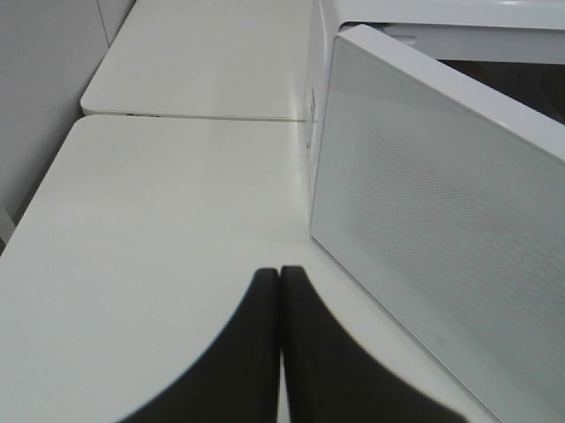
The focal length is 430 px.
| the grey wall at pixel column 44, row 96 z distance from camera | 61.4 cm |
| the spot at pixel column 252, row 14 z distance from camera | 95.0 cm |
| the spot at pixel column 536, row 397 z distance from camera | 32.3 cm |
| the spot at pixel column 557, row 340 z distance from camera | 28.6 cm |
